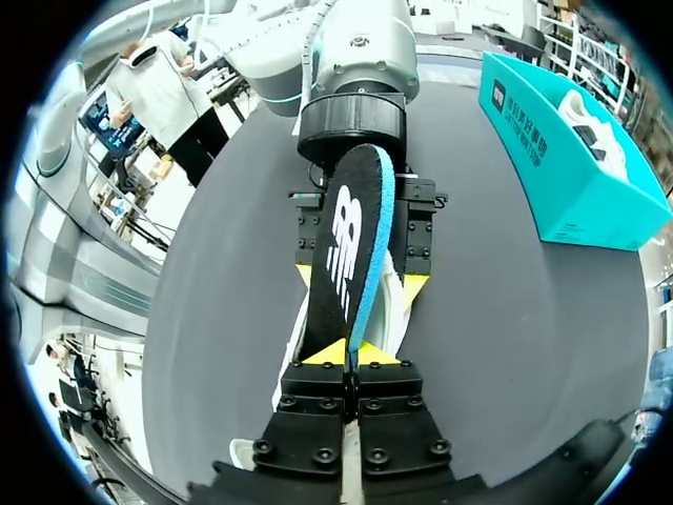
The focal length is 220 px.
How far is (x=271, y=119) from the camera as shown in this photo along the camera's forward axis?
476mm

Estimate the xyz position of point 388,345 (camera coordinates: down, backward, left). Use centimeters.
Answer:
(5.7, -13.5, -2.3)

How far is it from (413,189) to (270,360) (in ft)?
0.75

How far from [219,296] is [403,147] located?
0.982ft

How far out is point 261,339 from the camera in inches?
9.29

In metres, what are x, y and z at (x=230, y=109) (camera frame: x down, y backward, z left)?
(-2.699, -2.869, 2.222)

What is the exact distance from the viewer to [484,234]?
231 millimetres

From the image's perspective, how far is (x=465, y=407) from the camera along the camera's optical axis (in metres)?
0.16

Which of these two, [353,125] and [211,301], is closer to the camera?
[353,125]

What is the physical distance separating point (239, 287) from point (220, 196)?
0.740 ft

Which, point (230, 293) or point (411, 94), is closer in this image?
point (411, 94)

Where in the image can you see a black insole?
(342,247)

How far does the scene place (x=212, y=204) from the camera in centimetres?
37.0

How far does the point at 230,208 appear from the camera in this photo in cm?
34.6

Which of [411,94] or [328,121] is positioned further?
[411,94]

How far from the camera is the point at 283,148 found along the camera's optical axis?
1.272ft

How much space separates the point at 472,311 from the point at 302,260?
0.18 metres

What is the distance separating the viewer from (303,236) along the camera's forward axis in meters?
0.19
